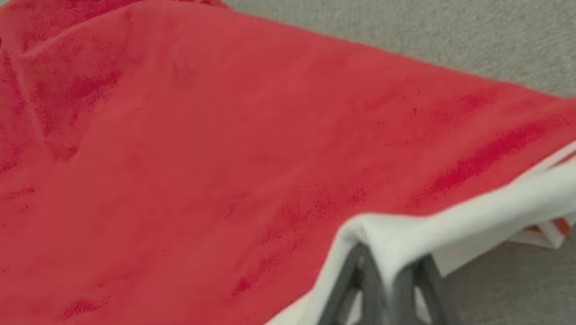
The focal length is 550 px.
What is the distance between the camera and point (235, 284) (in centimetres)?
19.9

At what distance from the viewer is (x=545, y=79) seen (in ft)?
0.630

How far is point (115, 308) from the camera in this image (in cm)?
25.0

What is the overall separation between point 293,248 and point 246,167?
0.050 meters

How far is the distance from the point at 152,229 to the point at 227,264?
6.2cm

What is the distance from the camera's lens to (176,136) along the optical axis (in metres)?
0.268

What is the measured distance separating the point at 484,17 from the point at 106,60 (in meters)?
0.199

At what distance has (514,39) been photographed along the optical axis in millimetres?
207

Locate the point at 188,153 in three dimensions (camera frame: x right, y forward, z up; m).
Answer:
(-0.044, 0.258, 0.004)

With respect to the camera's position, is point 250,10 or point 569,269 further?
point 250,10

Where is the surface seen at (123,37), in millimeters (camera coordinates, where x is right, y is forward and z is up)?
(-85, 310, 65)

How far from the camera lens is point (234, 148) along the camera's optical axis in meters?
0.239

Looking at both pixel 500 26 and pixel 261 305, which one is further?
pixel 500 26

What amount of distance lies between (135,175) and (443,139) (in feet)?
0.521

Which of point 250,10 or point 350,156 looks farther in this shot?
point 250,10

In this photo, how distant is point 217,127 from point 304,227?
7.4 centimetres

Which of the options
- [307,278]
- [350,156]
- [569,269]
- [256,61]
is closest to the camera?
[569,269]

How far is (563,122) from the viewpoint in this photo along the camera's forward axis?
6.05 inches

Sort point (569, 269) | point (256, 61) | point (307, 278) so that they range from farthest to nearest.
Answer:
point (256, 61), point (307, 278), point (569, 269)

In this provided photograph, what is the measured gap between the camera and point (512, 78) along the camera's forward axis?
0.653ft

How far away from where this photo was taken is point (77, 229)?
0.291 meters

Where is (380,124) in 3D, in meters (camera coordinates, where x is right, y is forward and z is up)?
(0.034, 0.200, 0.014)

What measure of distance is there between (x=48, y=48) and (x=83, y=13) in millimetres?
29
